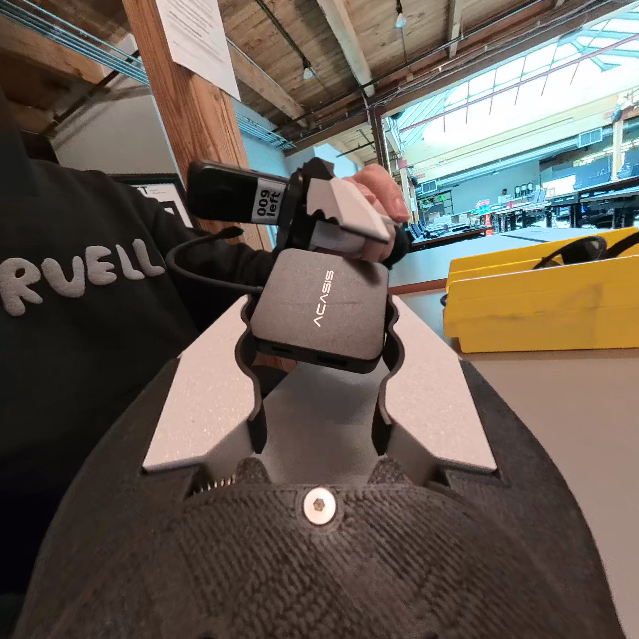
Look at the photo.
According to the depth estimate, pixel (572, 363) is 0.29 m from the camera.
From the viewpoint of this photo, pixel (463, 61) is 3.89 m away.
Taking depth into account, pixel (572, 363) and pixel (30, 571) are 0.53 m apart.
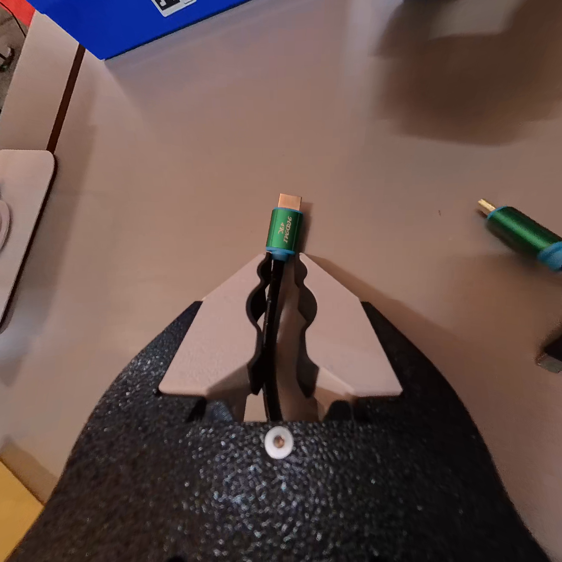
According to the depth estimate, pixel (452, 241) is 0.13 m from the camera.
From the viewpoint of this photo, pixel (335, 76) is 0.17 m away.
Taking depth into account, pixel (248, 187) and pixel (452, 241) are 0.14 m apart.
